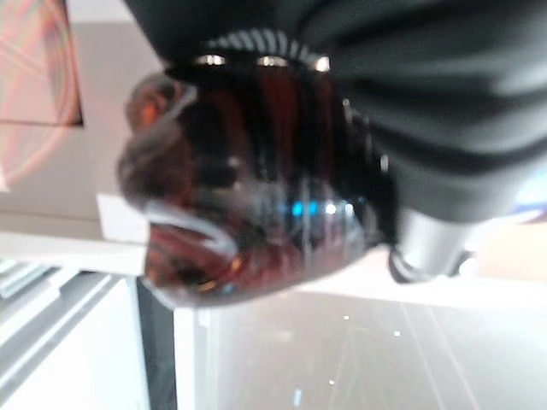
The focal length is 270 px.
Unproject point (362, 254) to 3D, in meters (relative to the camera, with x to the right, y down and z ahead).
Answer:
(0.024, 0.010, 0.078)

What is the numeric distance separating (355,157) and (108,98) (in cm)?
13.9

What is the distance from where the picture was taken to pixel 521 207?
6.4 cm

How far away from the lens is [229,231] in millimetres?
67

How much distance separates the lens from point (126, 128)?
14.5 cm

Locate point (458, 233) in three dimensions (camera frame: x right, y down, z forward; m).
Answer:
(0.044, 0.003, 0.066)

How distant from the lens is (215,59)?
0.07 metres

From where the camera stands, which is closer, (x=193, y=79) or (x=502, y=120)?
(x=502, y=120)

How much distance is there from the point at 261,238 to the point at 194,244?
17 millimetres

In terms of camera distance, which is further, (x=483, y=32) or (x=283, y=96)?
(x=283, y=96)

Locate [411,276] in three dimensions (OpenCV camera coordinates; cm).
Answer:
(4.3, 1.8, 8.7)

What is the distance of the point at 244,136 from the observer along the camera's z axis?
6.3 centimetres

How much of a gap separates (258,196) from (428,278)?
6.1 centimetres

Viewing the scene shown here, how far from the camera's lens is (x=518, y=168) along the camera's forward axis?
50 millimetres

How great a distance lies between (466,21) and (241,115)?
0.04 metres

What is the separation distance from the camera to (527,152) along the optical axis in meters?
0.05

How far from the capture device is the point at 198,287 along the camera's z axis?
70 mm

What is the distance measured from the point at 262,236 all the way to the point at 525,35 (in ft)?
0.19

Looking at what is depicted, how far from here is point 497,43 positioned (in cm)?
3.7

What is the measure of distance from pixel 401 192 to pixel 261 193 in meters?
0.04

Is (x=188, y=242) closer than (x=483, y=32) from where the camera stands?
No
